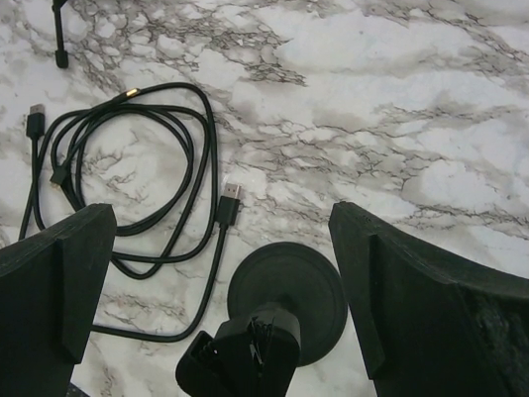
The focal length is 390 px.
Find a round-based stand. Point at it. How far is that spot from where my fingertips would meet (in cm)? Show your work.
Where the fingertips would meet: at (221, 213), depth ≈ 14.9 cm
Round-based stand: at (286, 273), depth ≈ 35.4 cm
Ahead = object depth - fingertip depth = 35.4 - 14.9 = 20.5 cm
Right of the fingertips ≈ 5.1 cm
Down from the fingertips ≈ 8.3 cm
Straight-line distance = √(ahead² + right² + down²) = √(20.5² + 5.1² + 8.3²) = 22.7 cm
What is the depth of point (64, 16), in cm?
49.6
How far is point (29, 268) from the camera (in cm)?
8.9
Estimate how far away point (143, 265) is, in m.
0.397
